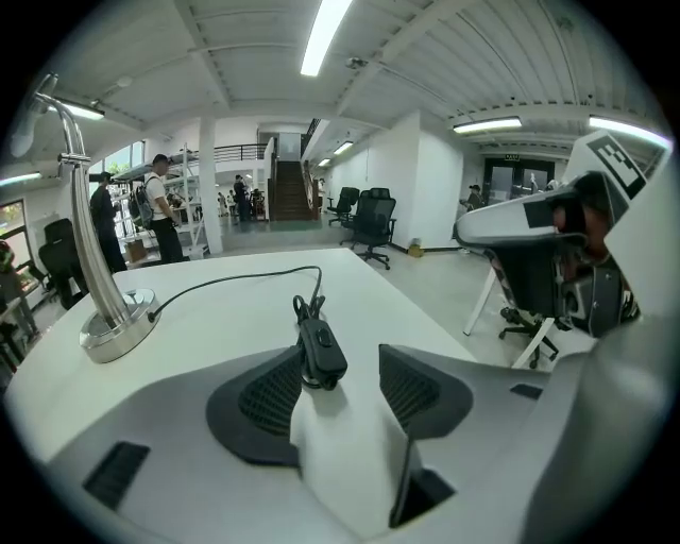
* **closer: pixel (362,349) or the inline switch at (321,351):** the inline switch at (321,351)
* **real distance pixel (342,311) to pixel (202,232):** 3719 mm
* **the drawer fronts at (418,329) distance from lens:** drawer fronts not found
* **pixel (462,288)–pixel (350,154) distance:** 4913 mm
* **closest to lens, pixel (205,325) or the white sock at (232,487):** no white sock visible
